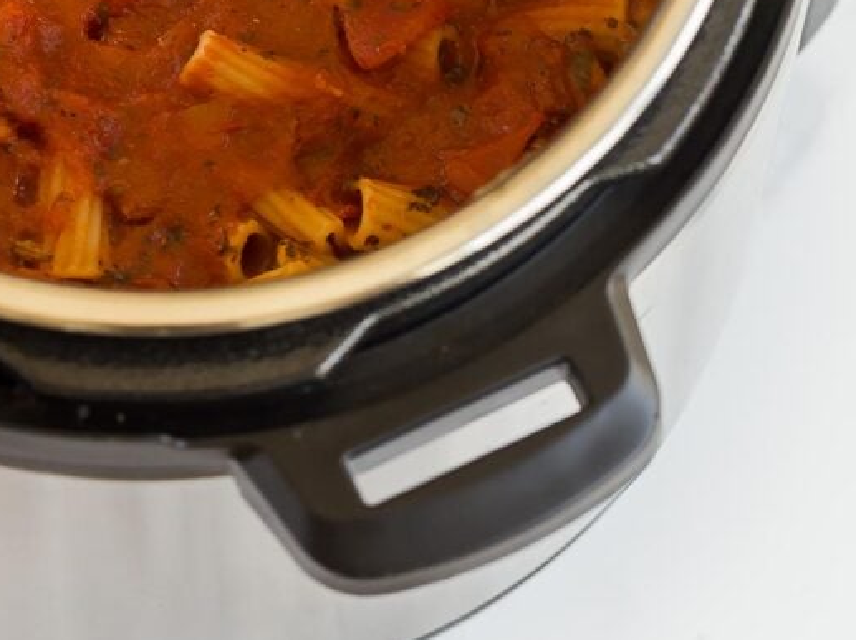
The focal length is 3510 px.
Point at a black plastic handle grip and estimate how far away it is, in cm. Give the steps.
Pixel: (480, 485)
Endpoints: (283, 536), (651, 379)
Size in pixels = sqrt((651 - 283)**2 + (536 - 379)**2) = 400 px
Actual size ~ 7.8 cm
Distance from the camera = focal length * actual size / size in pixels = 3510 * 7.8 / 400 = 68.4 cm
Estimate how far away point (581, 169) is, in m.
0.694
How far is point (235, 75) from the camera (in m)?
0.814
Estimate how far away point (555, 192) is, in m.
0.692
